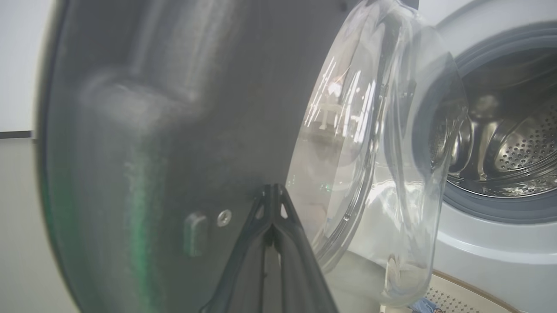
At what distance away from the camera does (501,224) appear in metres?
0.397

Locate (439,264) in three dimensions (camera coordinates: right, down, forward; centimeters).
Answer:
(36.7, 22.3, 47.9)

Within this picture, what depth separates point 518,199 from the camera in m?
0.370

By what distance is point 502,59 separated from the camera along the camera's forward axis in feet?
1.038

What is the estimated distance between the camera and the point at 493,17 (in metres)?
0.301

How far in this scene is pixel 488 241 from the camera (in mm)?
411

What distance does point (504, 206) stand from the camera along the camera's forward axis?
390mm

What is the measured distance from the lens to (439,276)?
1.587 ft

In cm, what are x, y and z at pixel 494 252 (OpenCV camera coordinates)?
(42.9, 16.9, 40.6)

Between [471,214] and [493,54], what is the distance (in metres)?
0.299

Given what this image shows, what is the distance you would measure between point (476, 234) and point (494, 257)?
54 millimetres

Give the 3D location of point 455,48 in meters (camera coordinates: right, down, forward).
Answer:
(0.294, -0.201, 0.342)

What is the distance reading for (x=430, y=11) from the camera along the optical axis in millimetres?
327

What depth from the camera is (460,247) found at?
1.456 ft
